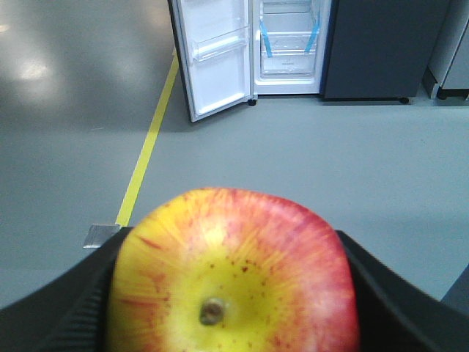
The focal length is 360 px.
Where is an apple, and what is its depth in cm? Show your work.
Position in the image: (229, 269)
Edges: (114, 269), (349, 269)
Apparent size = 349 - 114 = 235 px
True size ≈ 5.9 cm
Distance = focal length · true size / apparent size = 360 · 5.9 / 235 = 9.0 cm
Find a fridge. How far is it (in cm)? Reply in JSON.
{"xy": [243, 50], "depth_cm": 175.8}
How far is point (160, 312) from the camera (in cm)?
8.5
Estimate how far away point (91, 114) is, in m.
2.06
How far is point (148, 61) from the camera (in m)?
2.47
